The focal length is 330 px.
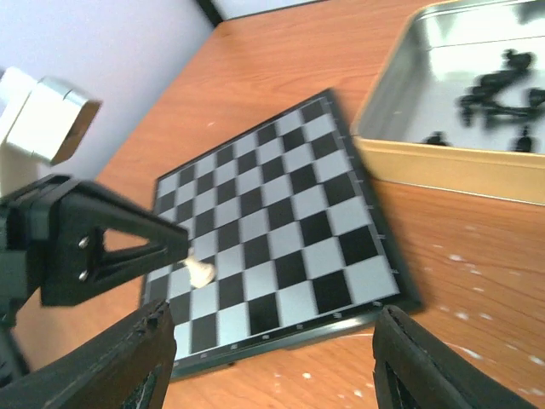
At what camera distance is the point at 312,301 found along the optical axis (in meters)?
0.272

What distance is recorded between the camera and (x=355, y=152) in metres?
0.336

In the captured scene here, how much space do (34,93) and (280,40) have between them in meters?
0.477

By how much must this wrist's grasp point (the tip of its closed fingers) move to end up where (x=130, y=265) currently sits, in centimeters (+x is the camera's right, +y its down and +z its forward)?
(-9.3, 0.8, 12.0)

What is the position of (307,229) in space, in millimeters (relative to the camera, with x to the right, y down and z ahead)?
(33, 25, 311)

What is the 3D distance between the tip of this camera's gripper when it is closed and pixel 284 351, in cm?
20.4

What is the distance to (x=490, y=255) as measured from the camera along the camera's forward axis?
24.2 centimetres

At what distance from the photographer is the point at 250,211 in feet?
1.182

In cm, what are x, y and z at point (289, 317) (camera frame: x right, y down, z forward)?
(1.5, 9.4, 27.3)

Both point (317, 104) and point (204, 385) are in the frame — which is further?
point (317, 104)

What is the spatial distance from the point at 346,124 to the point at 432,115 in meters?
0.086

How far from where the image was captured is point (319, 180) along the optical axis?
13.27 inches

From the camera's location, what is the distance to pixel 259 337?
10.91 inches

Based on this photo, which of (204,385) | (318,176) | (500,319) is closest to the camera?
(500,319)

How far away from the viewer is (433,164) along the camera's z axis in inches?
10.32

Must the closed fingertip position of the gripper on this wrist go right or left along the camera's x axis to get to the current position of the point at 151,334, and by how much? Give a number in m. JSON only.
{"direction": "left", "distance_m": 0.030}

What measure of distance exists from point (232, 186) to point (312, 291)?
173 millimetres

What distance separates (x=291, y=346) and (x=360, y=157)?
186mm

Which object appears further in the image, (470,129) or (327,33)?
(327,33)

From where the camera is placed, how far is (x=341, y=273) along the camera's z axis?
10.71 inches

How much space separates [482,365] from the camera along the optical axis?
0.691 ft

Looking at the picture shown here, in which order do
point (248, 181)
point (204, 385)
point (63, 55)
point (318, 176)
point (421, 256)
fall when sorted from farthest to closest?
point (63, 55)
point (248, 181)
point (318, 176)
point (204, 385)
point (421, 256)

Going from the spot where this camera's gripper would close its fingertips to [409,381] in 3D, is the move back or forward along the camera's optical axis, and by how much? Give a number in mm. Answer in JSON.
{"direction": "back", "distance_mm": 25}

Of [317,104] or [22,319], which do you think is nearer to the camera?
[317,104]

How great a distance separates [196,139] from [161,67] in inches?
12.38

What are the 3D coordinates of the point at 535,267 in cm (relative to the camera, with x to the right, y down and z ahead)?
(17.9, 4.4, 22.5)

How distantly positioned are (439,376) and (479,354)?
0.656 feet
